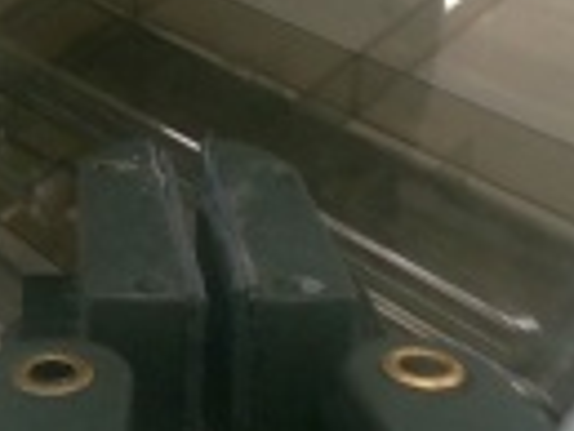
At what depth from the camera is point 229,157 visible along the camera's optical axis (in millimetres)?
107

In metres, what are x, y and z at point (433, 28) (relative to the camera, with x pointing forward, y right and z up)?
(0.241, 0.033, 0.044)

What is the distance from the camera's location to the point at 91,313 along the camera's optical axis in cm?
8.0

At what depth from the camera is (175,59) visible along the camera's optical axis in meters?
0.26

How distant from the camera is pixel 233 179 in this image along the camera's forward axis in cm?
10.0

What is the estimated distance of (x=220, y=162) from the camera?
105 mm

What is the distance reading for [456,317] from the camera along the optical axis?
14.8cm

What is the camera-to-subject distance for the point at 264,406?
8.1 centimetres

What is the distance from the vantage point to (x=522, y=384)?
0.14m

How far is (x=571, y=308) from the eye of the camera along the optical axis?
0.488 feet
